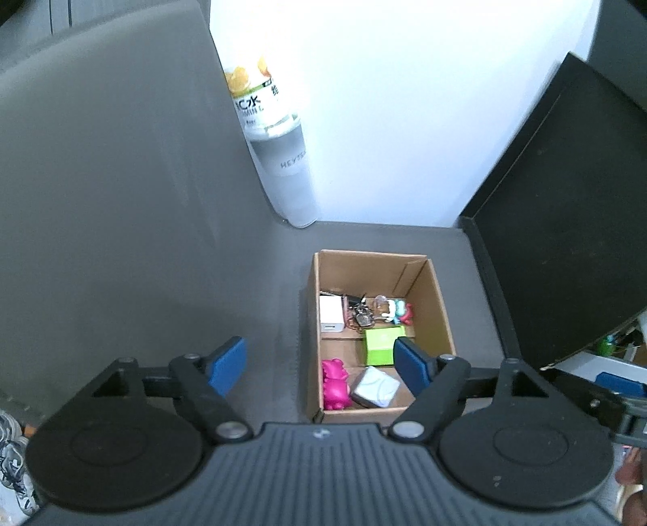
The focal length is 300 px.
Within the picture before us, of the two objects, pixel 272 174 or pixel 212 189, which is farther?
pixel 272 174

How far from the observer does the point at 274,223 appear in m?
0.425

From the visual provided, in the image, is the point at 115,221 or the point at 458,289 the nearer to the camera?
the point at 115,221

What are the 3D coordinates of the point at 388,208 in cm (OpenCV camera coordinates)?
(9.1, -11.1, 49.7)

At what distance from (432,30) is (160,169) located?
12.55 inches

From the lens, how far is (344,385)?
310 millimetres

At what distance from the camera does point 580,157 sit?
285 millimetres

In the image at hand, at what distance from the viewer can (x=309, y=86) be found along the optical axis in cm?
30.5

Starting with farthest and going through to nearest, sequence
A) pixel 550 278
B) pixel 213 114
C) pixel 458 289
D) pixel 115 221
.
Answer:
pixel 458 289, pixel 550 278, pixel 213 114, pixel 115 221

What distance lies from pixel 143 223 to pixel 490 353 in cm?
43.4

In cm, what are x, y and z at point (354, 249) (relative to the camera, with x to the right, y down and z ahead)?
(2.9, -3.9, 45.0)

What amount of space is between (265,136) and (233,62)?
0.096m

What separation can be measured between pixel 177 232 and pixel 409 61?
1.025 ft

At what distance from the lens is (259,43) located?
24.8 cm

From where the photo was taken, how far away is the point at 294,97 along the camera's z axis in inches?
12.45

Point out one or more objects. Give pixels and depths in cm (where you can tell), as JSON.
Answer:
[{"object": "green cube", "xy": [382, 343], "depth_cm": 34.0}, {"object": "large black panel", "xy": [566, 243], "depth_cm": 32.4}, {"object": "pink toy", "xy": [335, 384], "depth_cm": 30.5}, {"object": "open cardboard box", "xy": [313, 324]}, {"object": "pale lavender case", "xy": [373, 390], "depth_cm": 30.5}, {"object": "tall drink bottle", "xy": [278, 162], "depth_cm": 34.4}]

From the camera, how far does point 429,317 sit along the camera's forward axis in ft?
1.163

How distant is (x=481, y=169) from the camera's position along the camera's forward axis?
17.25 inches
